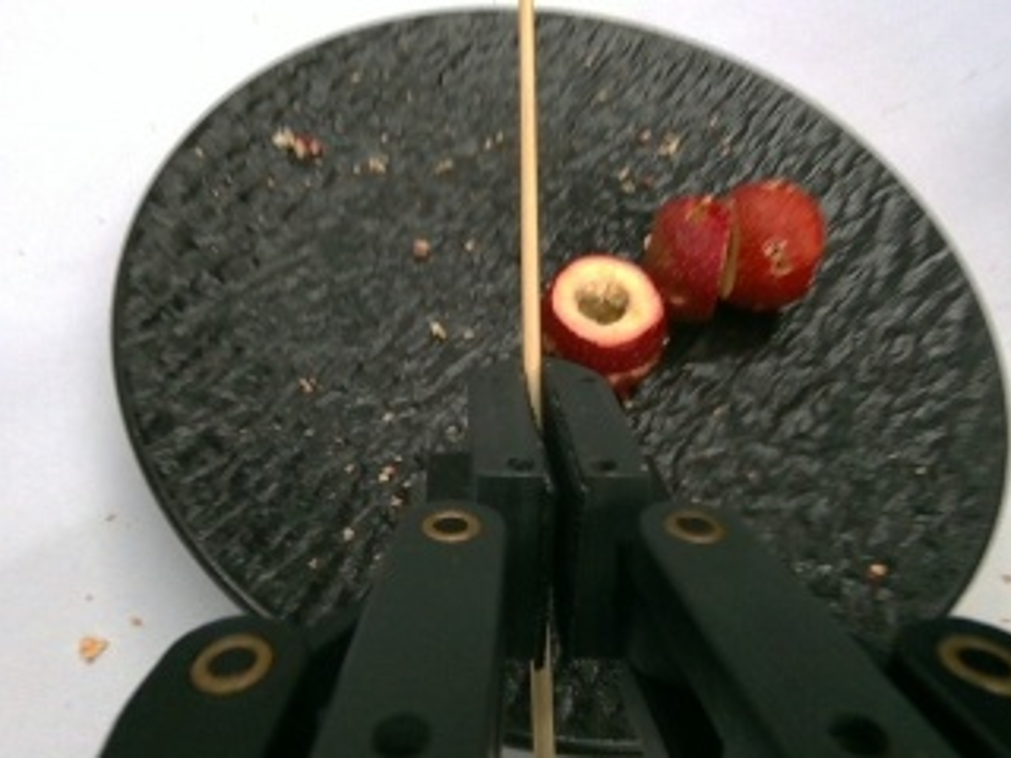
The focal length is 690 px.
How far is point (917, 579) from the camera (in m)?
0.14
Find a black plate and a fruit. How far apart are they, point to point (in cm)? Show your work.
Black plate: at (816, 415), depth ≈ 16.1 cm
Fruit: at (601, 311), depth ≈ 15.6 cm
Difference in the image plane ≈ 5.7 cm
Depth difference = 16.1 - 15.6 = 0.5 cm
Distance = √(difference in the image plane² + depth difference²) = √(5.7² + 0.5²) = 5.7 cm
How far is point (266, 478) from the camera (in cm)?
13.5
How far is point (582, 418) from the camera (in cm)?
8.7
